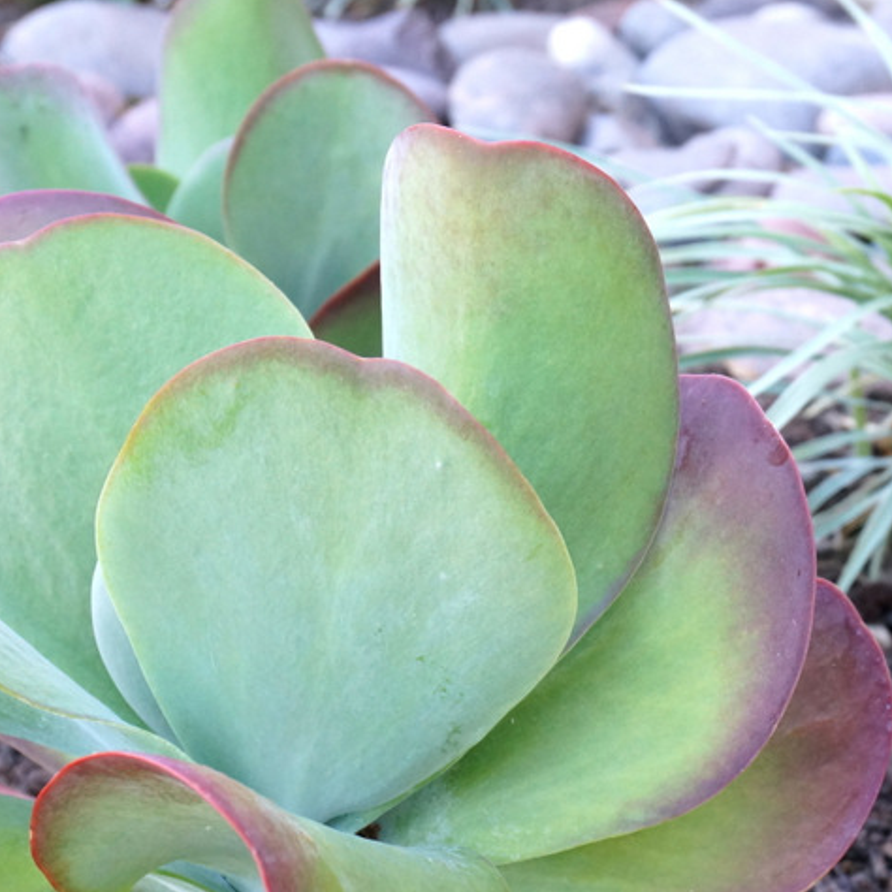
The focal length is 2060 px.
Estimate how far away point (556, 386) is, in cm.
53.9
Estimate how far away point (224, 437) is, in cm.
49.1
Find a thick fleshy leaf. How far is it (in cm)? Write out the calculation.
Pixel: (539, 330)
Opposite edges: (437, 127), (644, 548)
Apparent size = √((644 − 437)² + (548 − 127)²) = 469 px
True size ≈ 12.2 cm
Depth = focal length × true size / apparent size = 2060 × 12.2 / 469 = 53.6 cm
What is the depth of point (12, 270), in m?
0.539
